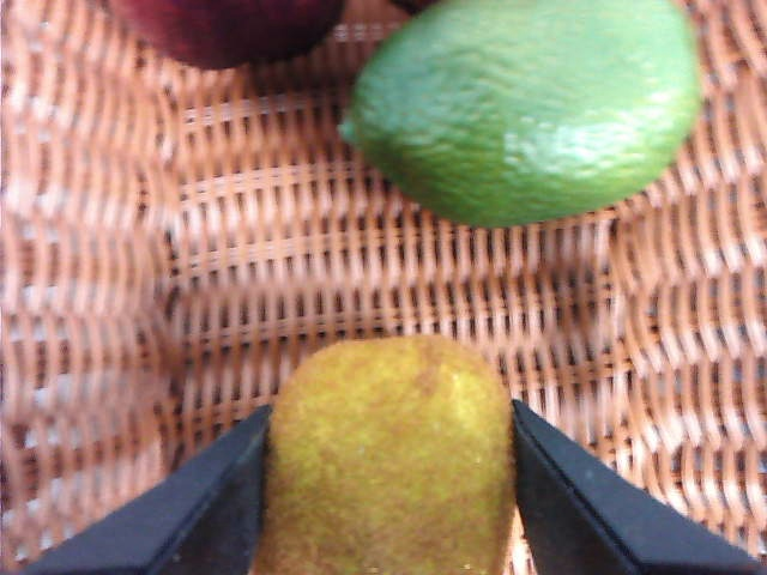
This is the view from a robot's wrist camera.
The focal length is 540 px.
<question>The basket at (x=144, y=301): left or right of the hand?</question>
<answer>Left.</answer>
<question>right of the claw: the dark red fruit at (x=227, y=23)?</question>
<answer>Nope.</answer>
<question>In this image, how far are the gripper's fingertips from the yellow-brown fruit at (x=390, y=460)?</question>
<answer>1.1 inches.</answer>
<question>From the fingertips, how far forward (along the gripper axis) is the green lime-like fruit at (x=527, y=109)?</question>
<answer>0.7 inches.</answer>
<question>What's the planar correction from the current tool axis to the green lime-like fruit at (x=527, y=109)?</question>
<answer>1.1 inches to the right / 2.6 inches up.</answer>
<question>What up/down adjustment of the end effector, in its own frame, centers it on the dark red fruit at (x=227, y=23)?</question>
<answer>3.3 inches up.</answer>
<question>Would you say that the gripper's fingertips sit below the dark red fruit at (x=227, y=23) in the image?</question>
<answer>Yep.</answer>
